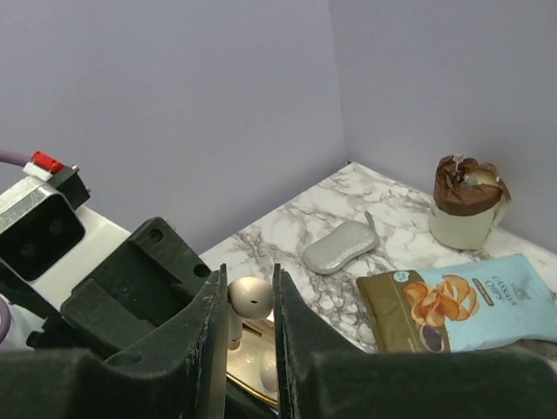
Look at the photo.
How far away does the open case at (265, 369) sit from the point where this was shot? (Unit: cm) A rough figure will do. approximately 17 cm
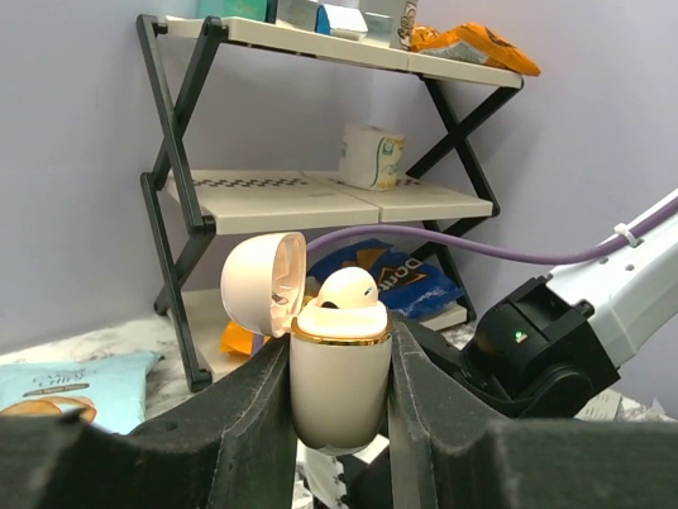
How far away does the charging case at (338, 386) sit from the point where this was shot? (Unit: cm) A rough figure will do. approximately 9 cm
